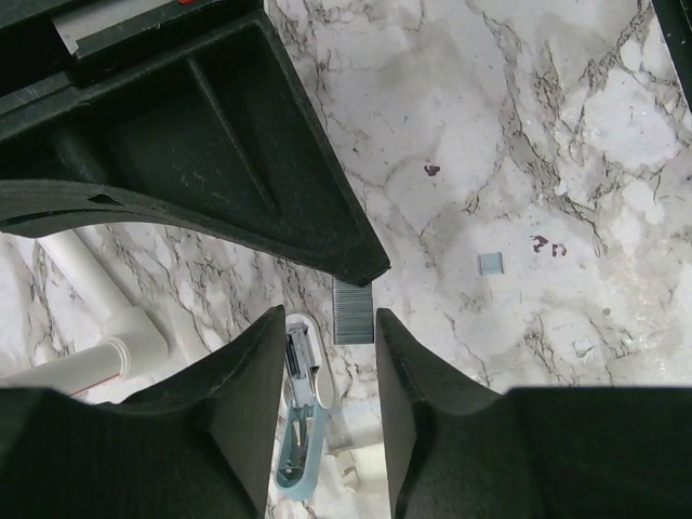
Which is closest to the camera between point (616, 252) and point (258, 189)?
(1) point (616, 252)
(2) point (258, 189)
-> 2
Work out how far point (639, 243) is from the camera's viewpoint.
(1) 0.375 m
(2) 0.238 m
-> 2
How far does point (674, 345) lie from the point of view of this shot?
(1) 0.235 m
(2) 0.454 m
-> 1
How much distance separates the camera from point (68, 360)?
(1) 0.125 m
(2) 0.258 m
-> 2
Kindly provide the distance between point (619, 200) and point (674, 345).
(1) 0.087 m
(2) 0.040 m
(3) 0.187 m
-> 1
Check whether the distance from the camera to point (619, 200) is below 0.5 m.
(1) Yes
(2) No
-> 1
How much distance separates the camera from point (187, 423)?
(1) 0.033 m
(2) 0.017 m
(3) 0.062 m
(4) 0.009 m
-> 3
